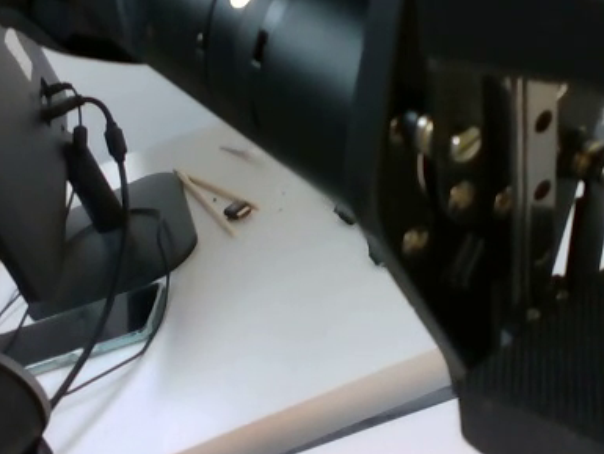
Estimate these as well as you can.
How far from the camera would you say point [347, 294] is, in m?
0.717 m.
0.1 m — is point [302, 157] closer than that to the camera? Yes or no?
No.
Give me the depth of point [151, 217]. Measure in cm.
95.4 cm.
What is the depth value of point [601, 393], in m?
0.165 m.
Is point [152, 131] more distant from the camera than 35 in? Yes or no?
Yes.
